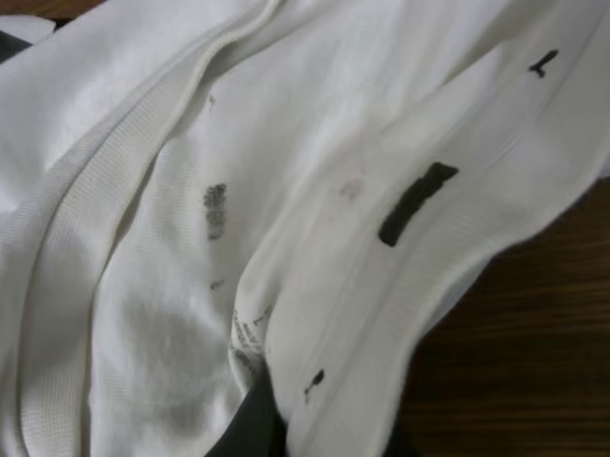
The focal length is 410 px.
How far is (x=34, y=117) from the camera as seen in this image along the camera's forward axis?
0.458 ft

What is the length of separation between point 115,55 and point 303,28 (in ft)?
0.197

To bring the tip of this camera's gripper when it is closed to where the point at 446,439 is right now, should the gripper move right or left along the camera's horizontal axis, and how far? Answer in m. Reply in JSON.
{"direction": "right", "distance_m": 0.031}

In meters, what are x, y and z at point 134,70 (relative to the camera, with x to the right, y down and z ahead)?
(-0.051, -0.047, 0.124)

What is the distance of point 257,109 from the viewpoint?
110mm

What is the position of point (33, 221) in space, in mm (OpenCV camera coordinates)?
(-92, -2, 142)

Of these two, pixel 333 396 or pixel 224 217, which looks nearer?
pixel 333 396

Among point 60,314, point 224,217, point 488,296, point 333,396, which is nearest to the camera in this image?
point 333,396

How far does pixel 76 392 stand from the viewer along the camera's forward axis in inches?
5.49

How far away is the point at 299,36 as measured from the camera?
10.6 centimetres

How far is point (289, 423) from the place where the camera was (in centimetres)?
6.6

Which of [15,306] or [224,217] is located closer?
[224,217]

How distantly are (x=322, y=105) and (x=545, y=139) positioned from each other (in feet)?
0.171

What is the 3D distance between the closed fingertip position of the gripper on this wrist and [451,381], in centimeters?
3.2

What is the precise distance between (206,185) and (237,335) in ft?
0.140

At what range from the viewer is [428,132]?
9.7 centimetres

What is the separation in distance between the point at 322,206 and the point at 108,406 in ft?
0.304

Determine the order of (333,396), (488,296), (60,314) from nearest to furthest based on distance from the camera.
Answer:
(333,396) < (488,296) < (60,314)

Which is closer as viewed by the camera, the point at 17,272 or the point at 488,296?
the point at 488,296

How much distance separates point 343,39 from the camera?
101 millimetres

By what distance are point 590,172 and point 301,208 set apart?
0.218ft

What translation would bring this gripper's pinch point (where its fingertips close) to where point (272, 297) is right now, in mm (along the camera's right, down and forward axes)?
(-11, -15, 17)

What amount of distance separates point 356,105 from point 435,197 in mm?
30

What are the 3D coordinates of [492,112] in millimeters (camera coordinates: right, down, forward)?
(42, -26, 91)

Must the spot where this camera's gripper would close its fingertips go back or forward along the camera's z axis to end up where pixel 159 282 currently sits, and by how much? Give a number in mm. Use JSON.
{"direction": "forward", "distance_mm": 30}

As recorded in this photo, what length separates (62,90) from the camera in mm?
135

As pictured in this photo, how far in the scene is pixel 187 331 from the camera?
12.1 cm
